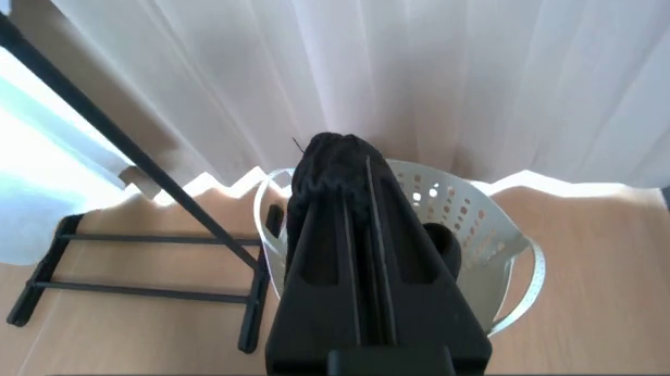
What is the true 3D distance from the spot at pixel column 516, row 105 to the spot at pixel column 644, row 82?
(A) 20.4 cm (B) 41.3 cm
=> A
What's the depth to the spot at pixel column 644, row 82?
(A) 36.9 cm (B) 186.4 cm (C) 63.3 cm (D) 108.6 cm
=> C
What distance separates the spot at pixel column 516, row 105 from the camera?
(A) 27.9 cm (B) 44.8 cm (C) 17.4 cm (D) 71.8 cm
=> D
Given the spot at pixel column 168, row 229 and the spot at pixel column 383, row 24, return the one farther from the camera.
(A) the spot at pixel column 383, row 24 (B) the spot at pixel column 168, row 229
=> B
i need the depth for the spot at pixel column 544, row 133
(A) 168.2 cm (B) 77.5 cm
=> B
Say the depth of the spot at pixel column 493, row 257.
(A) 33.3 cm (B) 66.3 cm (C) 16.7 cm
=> B
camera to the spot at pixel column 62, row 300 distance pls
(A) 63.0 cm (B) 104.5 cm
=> B
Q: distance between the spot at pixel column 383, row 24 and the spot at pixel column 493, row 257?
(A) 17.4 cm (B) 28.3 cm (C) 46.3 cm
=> C
